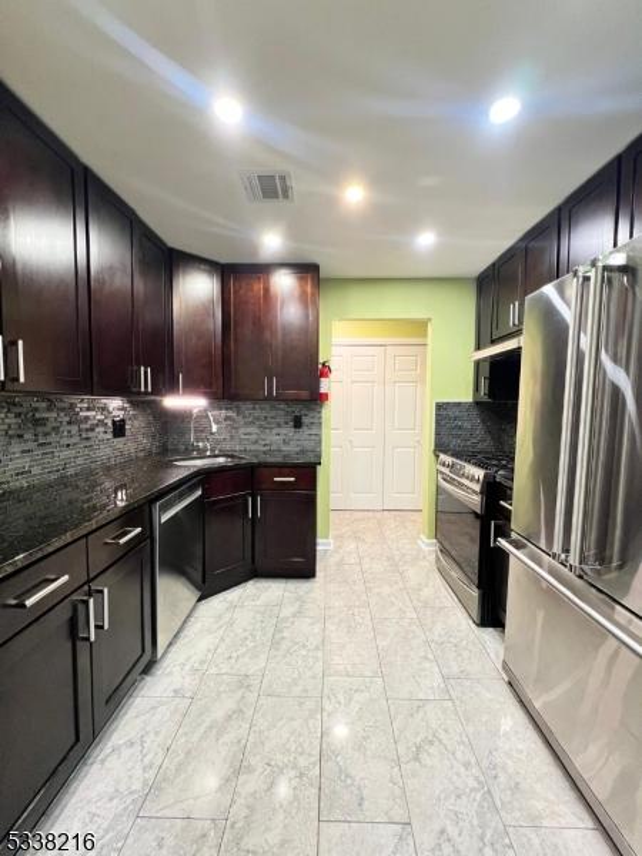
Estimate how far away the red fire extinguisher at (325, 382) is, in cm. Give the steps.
Edges: (324, 360), (324, 403)
Real size ≈ 37.5 cm
Size in the image = 403 - 360 = 43 px
Focal length ≈ 380 px
Distance = focal length * real size / size in the image = 380 * 37.5 / 43 = 331.4 cm
